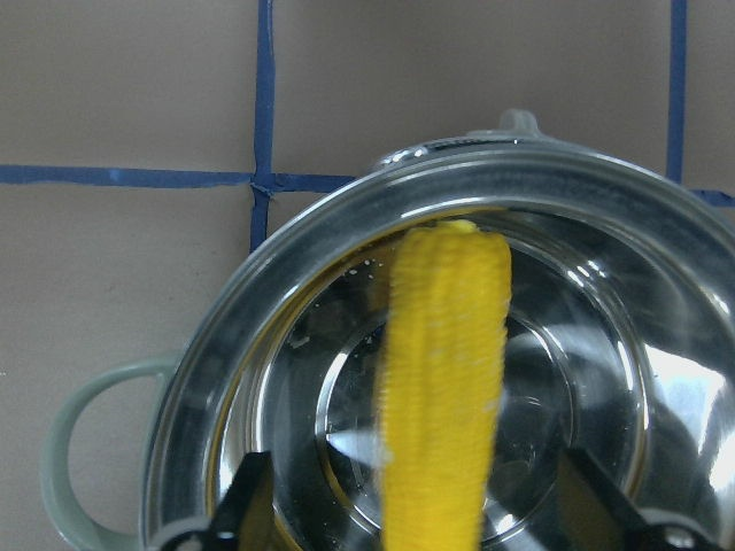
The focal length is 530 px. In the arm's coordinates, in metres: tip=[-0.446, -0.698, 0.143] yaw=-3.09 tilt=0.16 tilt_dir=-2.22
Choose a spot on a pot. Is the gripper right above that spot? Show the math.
Pot: pixel (621, 349)
Spot straight below the gripper: (390, 423)
Gap right in the image: about 0.118 m
Gap up in the image: about 0.022 m
Image right, in the arm's axes = (cos(yaw), sin(yaw)) = (cos(-3.09), sin(-3.09)) = (-0.999, -0.052)
Image up, in the arm's axes = (-sin(yaw), cos(yaw)) = (0.052, -0.999)
Move = gap right * image right + gap up * image up = 0.118 * (-0.999, -0.052) + 0.022 * (0.052, -0.999) = (-0.117, -0.028) m
New position = tip + move = (-0.446, -0.698) + (-0.117, -0.028) = (-0.563, -0.726) m
Length of the move = sqrt((-0.117)^2 + (-0.028)^2) = 0.120 m
Lined up (within 0.02 m)? 0.120 >= 0.02, so no
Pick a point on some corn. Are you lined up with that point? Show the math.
Corn: pixel (440, 385)
Spot straight below the gripper: (390, 423)
Gap right in the image: about 0.019 m
Gap up in the image: about 0.016 m
Image right, in the arm's axes = (cos(yaw), sin(yaw)) = (cos(-3.09), sin(-3.09)) = (-0.999, -0.052)
Image up, in the arm's axes = (-sin(yaw), cos(yaw)) = (0.052, -0.999)
Move = gap right * image right + gap up * image up = 0.019 * (-0.999, -0.052) + 0.016 * (0.052, -0.999) = (-0.018, -0.017) m
New position = tip + move = (-0.446, -0.698) + (-0.018, -0.017) = (-0.464, -0.715) m
Length of the move = sqrt((-0.018)^2 + (-0.017)^2) = 0.025 m
Lined up (within 0.02 m)? 0.025 >= 0.02, so no
